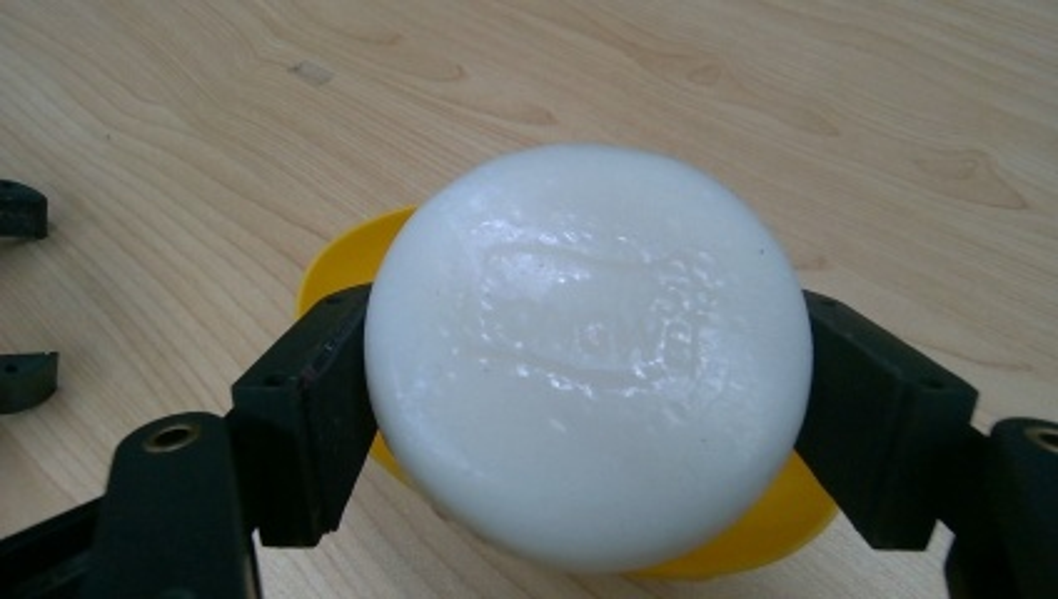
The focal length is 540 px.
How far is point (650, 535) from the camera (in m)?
0.065
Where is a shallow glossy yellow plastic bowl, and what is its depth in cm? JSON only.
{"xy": [792, 512], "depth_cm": 10.3}
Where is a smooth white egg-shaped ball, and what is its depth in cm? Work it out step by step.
Position in the image: (590, 338)
Edges: (368, 358), (809, 358)
Span in pixels = 809 - 368 = 441 px
Actual span ≈ 6.1 cm
Depth = focal length * actual span / span in pixels = 540 * 6.1 / 441 = 7.5 cm
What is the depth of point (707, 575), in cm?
9.9
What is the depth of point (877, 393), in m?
0.071
